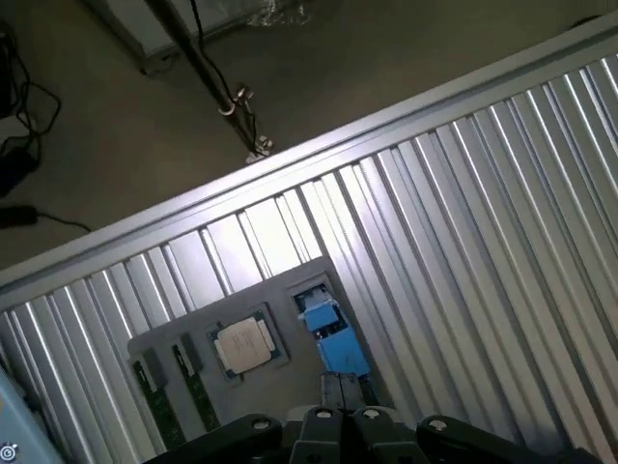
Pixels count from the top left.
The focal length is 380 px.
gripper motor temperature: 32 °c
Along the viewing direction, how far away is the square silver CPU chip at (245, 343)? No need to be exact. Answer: About 34 cm from the camera.
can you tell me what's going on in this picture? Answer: a robot gripper is reaching over a grey tray that holds a square chip, green circuit boards and a blue part, all on a ridged metal surface.
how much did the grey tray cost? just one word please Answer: unknown
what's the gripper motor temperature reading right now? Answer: the gripper motor is reading 32 °c.
